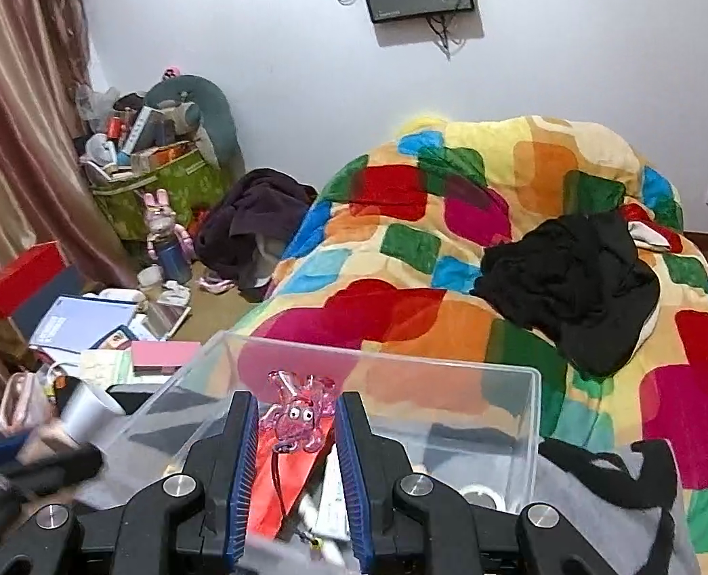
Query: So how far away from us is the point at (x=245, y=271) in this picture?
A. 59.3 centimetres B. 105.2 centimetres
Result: B
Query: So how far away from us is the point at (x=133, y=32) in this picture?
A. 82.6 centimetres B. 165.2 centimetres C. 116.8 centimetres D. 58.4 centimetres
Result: B
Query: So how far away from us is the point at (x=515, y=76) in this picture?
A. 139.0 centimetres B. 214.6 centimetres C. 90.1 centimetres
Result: A
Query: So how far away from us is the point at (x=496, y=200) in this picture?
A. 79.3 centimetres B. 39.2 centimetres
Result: A
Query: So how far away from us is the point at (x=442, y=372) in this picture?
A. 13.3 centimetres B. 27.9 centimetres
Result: B
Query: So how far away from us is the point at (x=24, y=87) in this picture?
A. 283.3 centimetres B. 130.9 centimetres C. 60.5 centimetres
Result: B
